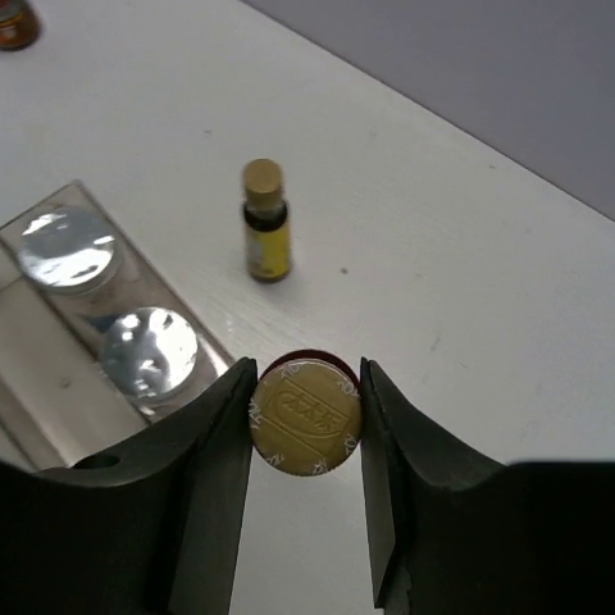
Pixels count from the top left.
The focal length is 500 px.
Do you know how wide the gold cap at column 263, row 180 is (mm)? around 26 millimetres
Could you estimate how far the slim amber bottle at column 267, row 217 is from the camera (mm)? around 375 millimetres
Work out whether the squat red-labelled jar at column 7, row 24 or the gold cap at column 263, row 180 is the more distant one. the squat red-labelled jar
